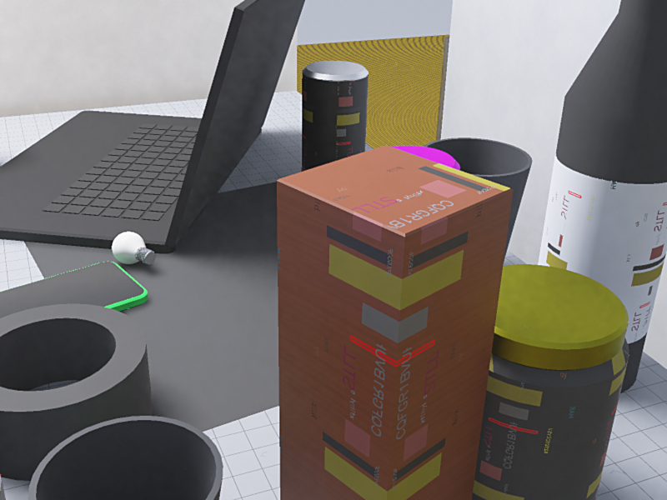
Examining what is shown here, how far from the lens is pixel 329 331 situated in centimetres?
33.3

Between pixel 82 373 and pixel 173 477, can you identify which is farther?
pixel 82 373

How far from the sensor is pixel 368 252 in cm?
30.0

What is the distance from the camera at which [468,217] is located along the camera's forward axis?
1.010 feet

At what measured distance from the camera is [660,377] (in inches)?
21.36

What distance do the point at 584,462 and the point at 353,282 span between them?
162 mm

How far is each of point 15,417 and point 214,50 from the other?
2.578 feet

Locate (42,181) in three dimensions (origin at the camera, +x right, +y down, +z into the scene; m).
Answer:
(-0.292, -0.069, 0.798)

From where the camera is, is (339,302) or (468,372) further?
(468,372)

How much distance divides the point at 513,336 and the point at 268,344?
0.805 ft

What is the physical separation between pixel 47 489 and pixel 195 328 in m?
0.247

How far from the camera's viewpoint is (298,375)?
0.360m

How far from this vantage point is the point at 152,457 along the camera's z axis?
0.377m

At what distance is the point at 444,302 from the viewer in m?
0.317

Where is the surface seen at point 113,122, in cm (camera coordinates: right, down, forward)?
(-26.8, -15.6, 97.1)

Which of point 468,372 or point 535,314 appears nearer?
point 468,372

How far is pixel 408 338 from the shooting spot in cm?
30.8

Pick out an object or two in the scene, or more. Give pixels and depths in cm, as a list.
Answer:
- can [333, 112]: 77.8 cm
